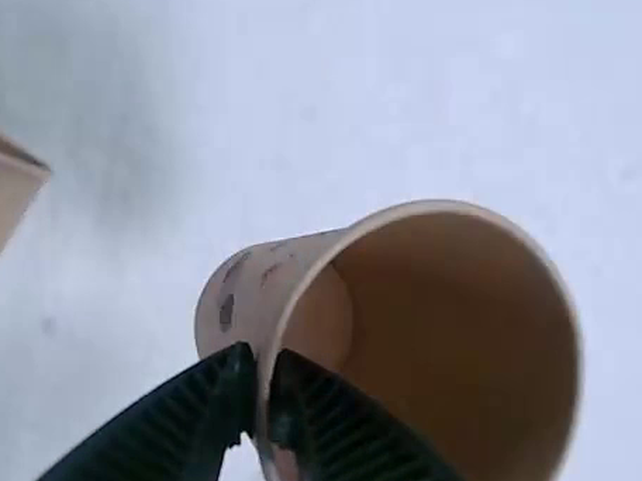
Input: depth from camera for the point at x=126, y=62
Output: 10.8 in
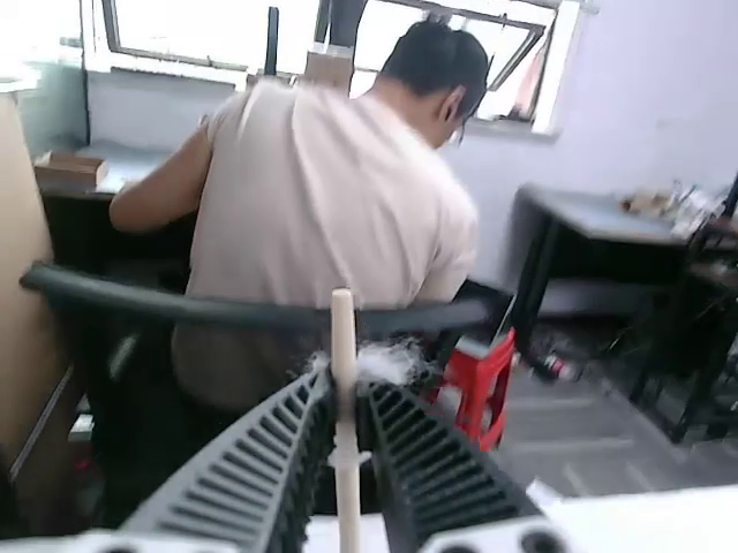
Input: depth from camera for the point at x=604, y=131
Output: 93.7 in
